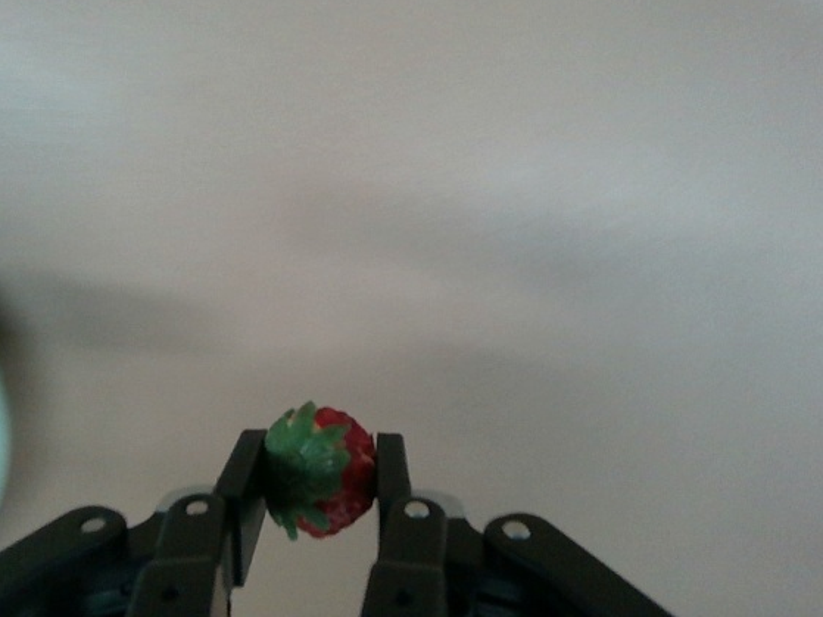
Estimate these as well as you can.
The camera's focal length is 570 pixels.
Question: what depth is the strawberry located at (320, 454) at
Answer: In camera coordinates, the strawberry located at (320, 454) has a depth of 0.136 m.

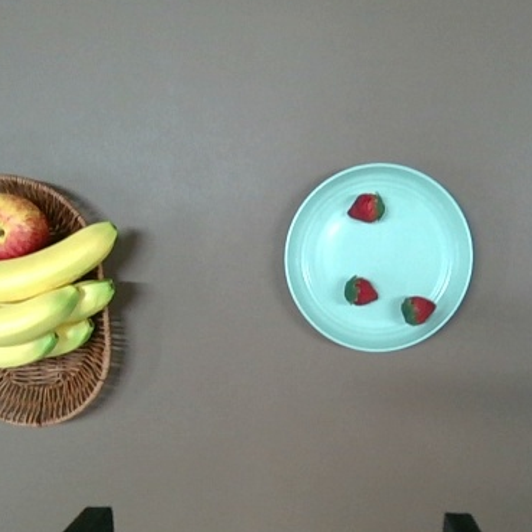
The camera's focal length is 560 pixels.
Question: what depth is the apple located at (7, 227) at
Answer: In camera coordinates, the apple located at (7, 227) has a depth of 0.557 m.

